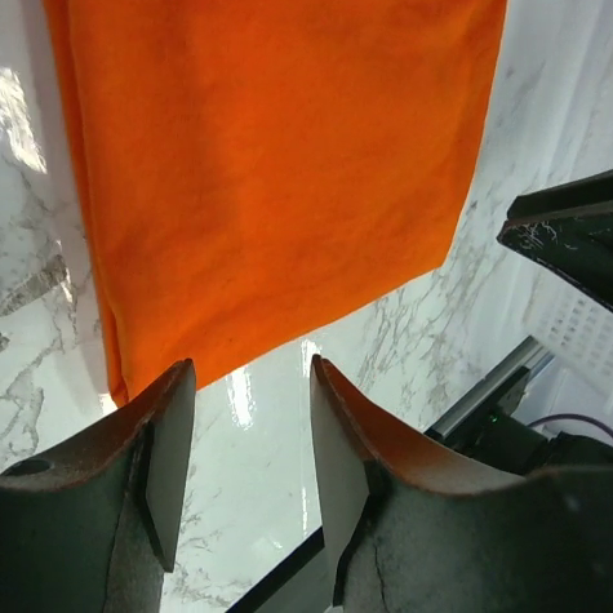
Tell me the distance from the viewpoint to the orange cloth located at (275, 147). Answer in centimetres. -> 18 cm.
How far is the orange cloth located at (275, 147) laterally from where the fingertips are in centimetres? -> Right: 1 cm.
